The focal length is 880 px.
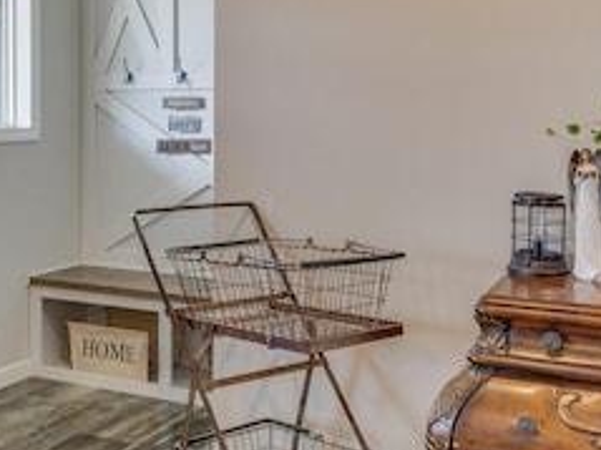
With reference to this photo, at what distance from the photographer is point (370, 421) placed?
8.03ft

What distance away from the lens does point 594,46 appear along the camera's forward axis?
213 centimetres

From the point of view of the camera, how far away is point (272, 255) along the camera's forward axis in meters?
2.45

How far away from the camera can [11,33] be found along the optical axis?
3.85 metres

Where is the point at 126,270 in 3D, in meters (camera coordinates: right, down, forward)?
(-0.84, 0.21, 4.20)

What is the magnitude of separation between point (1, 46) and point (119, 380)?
159 cm

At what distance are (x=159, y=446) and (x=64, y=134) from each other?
1.62 meters

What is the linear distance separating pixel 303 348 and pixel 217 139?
0.81 m

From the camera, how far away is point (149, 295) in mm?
3706

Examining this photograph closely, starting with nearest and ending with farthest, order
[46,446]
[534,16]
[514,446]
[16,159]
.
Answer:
1. [514,446]
2. [534,16]
3. [46,446]
4. [16,159]

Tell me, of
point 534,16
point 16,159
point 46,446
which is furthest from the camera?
point 16,159

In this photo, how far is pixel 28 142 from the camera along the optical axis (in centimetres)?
390

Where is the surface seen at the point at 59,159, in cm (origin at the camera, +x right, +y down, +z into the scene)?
(-116, -31, 411)

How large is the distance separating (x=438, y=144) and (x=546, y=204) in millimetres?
312

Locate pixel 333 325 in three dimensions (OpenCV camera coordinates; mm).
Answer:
(74, 246, 2284)

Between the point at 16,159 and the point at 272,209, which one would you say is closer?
the point at 272,209

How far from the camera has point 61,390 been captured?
3.86m

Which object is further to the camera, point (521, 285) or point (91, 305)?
point (91, 305)

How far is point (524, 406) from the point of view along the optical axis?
72.0 inches

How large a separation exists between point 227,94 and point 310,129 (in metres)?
0.28

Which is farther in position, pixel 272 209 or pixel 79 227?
pixel 79 227

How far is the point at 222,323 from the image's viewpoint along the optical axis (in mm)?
2107

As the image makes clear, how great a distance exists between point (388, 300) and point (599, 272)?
1.81 feet
